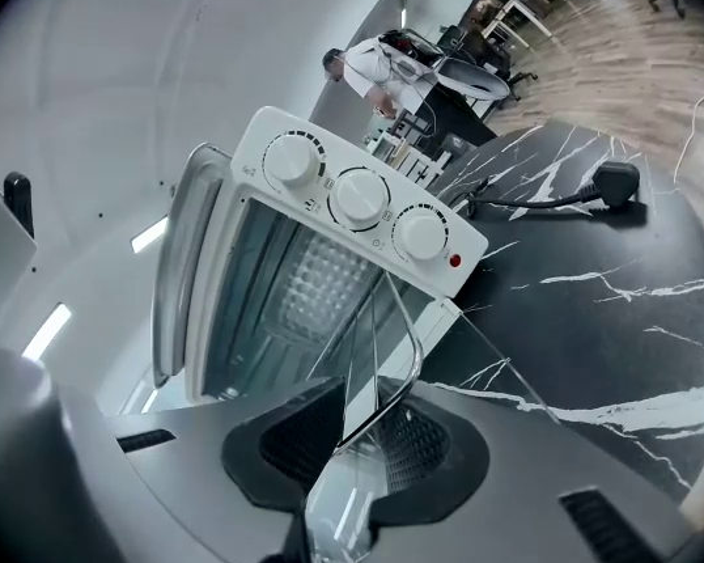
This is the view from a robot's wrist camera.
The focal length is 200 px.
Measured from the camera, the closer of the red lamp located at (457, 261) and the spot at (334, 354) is the red lamp located at (457, 261).
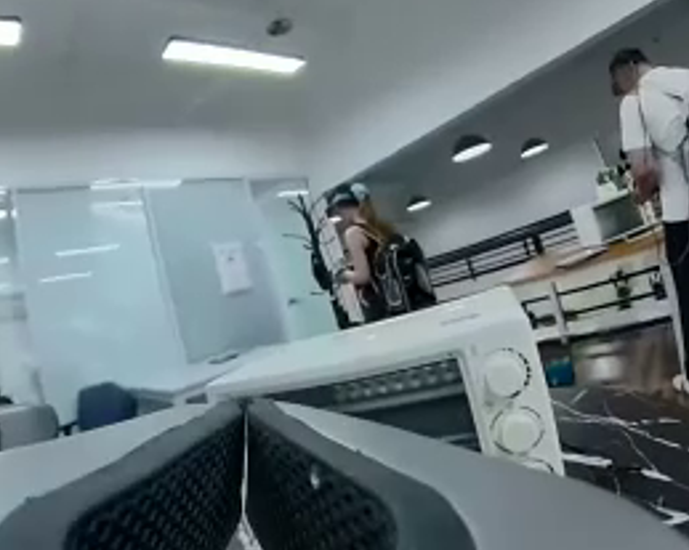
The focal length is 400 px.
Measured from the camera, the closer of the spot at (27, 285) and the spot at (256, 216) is the spot at (27, 285).
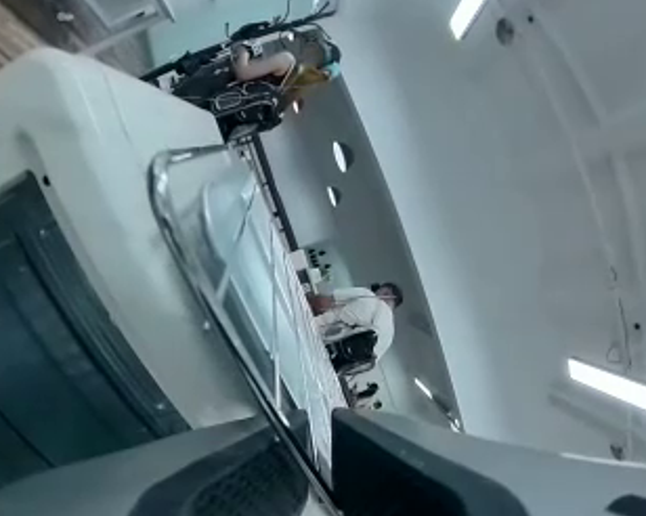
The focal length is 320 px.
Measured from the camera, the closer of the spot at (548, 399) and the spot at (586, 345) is the spot at (586, 345).
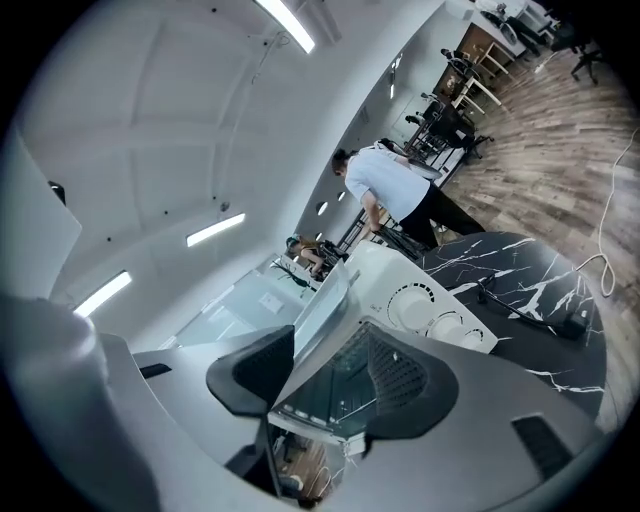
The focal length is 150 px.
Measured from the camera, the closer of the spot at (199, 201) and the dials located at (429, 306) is the dials located at (429, 306).
